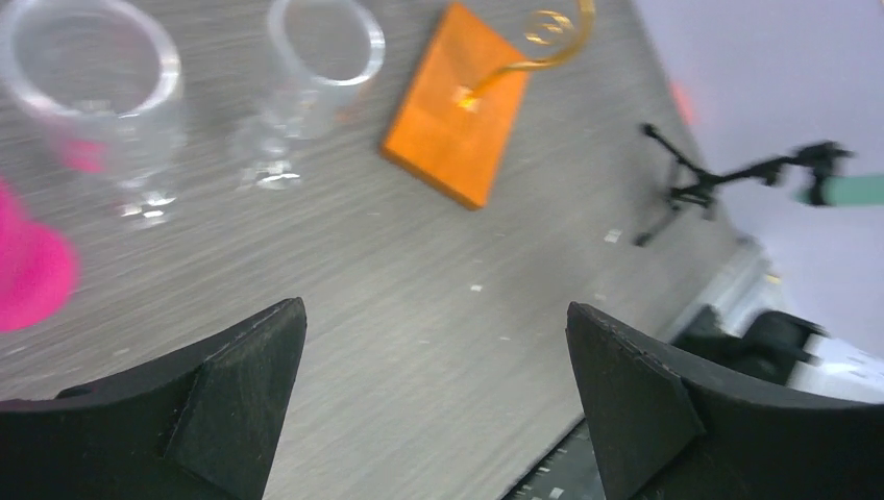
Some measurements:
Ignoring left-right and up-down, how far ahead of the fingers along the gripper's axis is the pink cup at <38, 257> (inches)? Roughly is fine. Approx. 4 inches.
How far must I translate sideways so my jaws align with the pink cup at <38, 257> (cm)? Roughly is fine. Left 27 centimetres.
